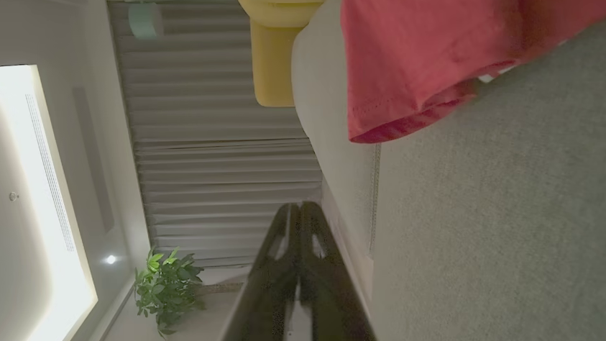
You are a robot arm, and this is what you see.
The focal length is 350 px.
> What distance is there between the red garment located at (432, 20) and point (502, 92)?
5 centimeters
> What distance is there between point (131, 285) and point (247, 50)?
297 centimeters
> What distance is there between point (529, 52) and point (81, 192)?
396 centimeters
